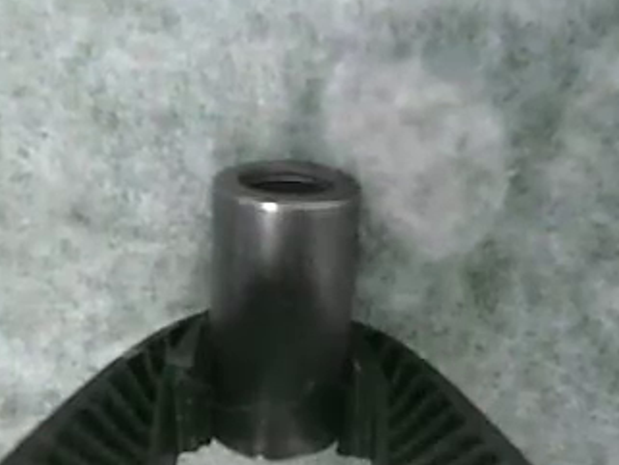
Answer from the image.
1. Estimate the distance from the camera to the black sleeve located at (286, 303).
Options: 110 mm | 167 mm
110 mm
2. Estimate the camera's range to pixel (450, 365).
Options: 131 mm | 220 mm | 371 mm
131 mm
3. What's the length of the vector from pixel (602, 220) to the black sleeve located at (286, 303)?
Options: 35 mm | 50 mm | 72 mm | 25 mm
50 mm
